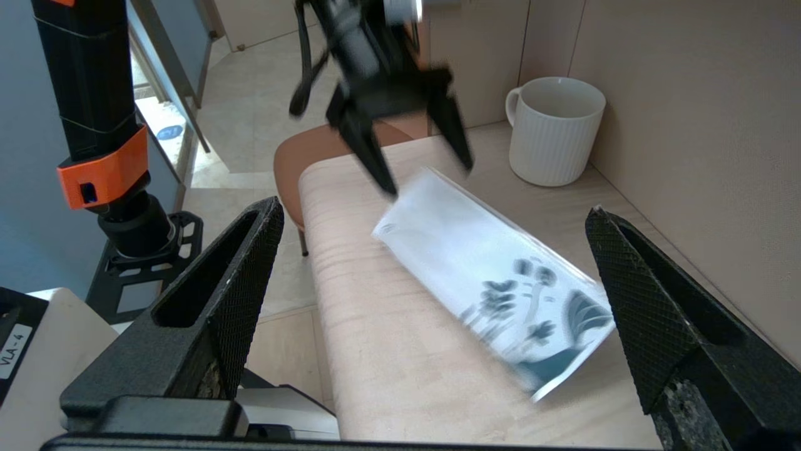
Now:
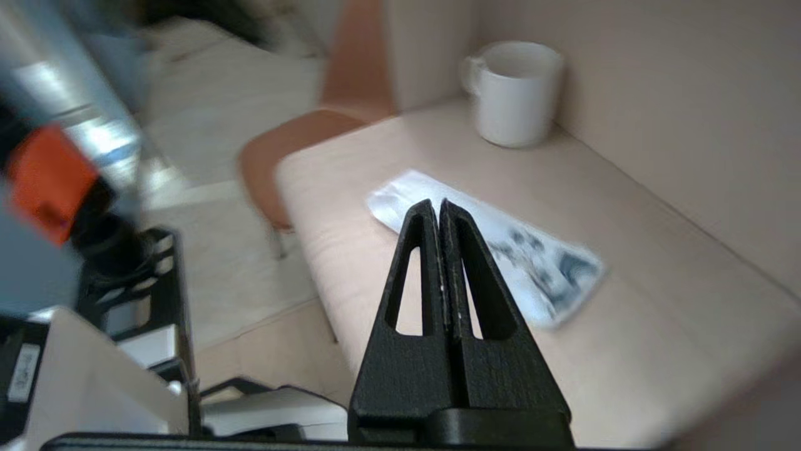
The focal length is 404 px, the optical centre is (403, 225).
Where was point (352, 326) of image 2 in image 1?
[342, 350]
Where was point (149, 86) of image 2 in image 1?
[208, 71]
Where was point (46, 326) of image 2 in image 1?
[46, 304]
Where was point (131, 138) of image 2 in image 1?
[180, 120]
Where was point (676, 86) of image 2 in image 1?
[726, 148]
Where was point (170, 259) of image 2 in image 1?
[190, 246]
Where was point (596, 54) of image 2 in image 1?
[643, 101]
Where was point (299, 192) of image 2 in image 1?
[316, 202]
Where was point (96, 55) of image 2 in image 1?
[163, 38]
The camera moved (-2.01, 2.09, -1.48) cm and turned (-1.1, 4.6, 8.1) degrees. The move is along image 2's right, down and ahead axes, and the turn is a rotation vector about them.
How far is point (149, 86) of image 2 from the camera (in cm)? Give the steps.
Same point in image 1: (208, 71)
Lens distortion: small
Without the rotation = (208, 71) rotated by (1.1, -4.6, -8.1) degrees = (143, 88)
Shift in x = 143 − 149 = -6 px, too small to triangulate
Estimated depth ≈ 260.8 cm
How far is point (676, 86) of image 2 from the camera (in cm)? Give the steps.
Same point in image 1: (726, 148)
Lens distortion: small
Without the rotation = (726, 148) rotated by (1.1, -4.6, -8.1) degrees = (664, 104)
Shift in y = 104 − 86 = 18 px
Pixels from centre = 104 − 225 = -121 px
Depth = (focal length × move down − pixels from centre × move ahead) ÷ shift = (404 × 2.09 − (-121) × (-1.48)) ÷ 18 = (844.36 − 179.08) ÷ 18 = 665.28 ÷ 18 = 37.0 cm
